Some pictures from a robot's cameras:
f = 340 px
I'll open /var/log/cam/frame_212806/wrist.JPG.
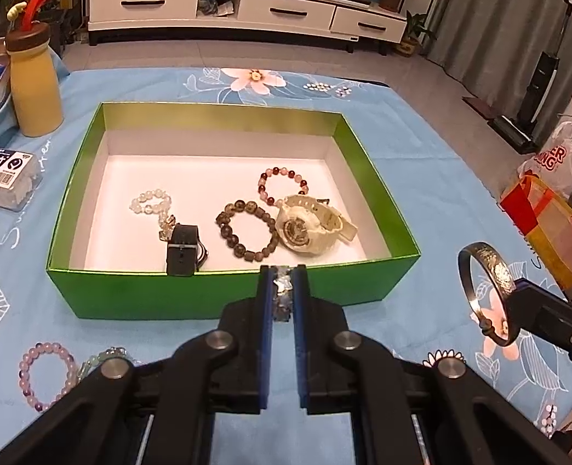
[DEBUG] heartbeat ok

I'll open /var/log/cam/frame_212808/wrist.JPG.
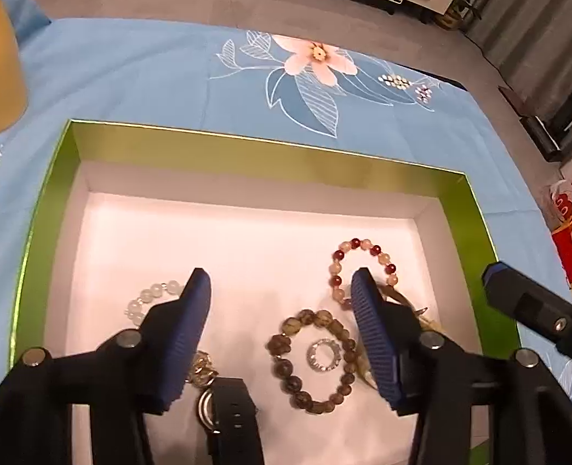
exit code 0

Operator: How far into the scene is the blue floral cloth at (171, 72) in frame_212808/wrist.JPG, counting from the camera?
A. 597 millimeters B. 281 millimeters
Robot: B.
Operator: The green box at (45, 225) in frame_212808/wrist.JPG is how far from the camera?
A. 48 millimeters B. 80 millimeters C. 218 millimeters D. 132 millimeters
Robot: D.
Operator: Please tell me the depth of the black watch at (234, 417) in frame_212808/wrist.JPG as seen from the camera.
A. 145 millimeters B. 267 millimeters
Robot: A.
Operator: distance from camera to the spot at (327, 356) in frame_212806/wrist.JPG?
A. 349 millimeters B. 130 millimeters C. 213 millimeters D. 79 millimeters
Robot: D.
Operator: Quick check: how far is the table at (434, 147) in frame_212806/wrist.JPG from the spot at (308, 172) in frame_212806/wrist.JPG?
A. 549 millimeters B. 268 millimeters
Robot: B.
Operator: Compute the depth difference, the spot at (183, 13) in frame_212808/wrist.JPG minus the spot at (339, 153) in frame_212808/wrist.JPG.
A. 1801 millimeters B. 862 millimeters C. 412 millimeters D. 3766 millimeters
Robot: B.
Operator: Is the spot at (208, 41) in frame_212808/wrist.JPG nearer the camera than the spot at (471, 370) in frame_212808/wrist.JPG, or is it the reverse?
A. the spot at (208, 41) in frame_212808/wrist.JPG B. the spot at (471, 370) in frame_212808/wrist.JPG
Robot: B.
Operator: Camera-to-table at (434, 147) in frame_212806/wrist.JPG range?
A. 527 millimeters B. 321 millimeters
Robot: A.
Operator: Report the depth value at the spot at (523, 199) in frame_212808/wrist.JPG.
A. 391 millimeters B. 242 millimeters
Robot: A.
